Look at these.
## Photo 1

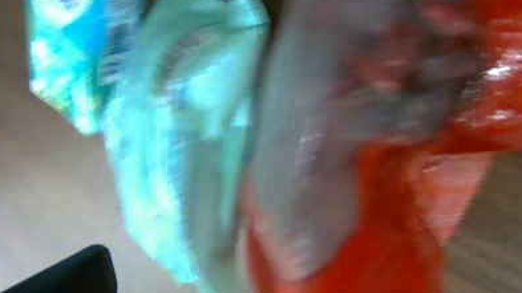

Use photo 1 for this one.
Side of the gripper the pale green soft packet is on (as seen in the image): left
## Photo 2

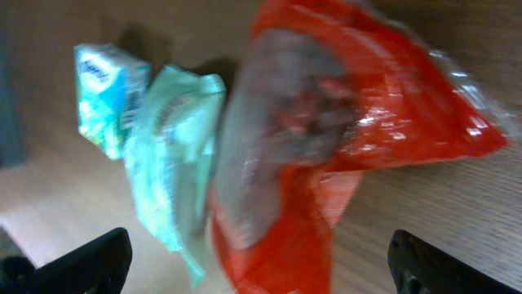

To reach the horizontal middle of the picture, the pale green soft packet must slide right.
